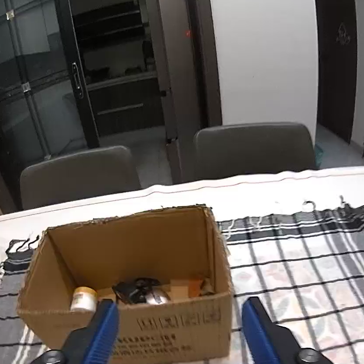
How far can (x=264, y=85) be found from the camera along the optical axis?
140.3cm

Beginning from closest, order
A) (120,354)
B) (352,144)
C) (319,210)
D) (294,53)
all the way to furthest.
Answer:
(120,354) → (319,210) → (294,53) → (352,144)

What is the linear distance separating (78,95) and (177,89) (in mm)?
597

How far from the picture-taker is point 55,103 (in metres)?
1.48

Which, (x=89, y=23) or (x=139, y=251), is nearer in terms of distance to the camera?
(x=139, y=251)

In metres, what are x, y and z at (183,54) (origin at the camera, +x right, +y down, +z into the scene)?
(0.010, -0.781, 1.515)

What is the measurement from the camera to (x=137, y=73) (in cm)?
324.9

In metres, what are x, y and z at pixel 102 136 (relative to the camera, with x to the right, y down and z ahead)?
(-1.054, -0.630, 3.492)

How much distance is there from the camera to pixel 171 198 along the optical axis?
0.67 m

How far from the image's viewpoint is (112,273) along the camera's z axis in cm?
39.9

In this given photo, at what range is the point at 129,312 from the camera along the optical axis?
0.746 ft

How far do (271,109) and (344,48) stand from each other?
2.05m

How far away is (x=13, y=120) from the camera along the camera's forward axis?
1.48 metres

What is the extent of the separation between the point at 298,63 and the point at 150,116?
7.631 feet

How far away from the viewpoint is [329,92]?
2991 mm

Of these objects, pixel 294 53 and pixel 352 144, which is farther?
pixel 352 144

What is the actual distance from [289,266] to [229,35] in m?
1.25
